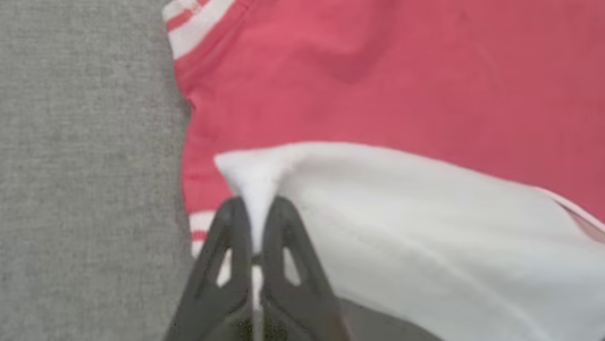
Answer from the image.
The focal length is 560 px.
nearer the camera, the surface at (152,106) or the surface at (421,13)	surface at (152,106)
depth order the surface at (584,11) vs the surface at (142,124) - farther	surface at (584,11)
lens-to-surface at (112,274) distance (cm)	17.1
